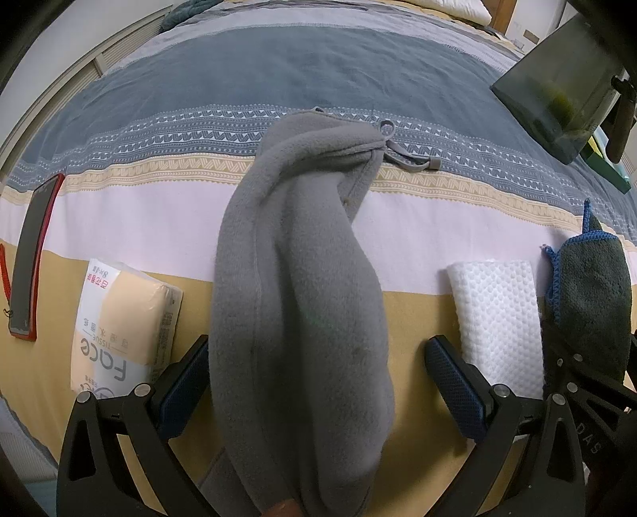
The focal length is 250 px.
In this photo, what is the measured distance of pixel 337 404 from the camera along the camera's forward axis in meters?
0.06

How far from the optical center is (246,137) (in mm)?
131

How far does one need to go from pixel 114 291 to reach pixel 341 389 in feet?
0.34

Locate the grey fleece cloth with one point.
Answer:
(294, 286)

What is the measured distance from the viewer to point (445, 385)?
0.08 metres

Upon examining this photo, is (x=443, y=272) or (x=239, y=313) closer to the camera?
(x=239, y=313)

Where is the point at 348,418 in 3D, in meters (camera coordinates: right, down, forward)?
(0.008, 0.043, 0.063)

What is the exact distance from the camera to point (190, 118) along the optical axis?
0.444ft

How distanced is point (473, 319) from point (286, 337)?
0.267 feet

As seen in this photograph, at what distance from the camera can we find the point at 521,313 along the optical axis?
9.4 cm

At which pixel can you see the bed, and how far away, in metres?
(318, 72), 0.163 metres

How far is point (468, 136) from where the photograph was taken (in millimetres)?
144

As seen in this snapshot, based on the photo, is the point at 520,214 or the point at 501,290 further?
the point at 520,214

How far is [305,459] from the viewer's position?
73 mm

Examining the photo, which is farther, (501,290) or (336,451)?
(501,290)

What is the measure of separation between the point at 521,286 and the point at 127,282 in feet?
0.64

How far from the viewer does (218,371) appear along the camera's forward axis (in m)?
0.07

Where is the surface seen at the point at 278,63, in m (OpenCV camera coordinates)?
(-0.041, -0.198, 0.170)

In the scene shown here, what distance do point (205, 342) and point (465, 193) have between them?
160 millimetres
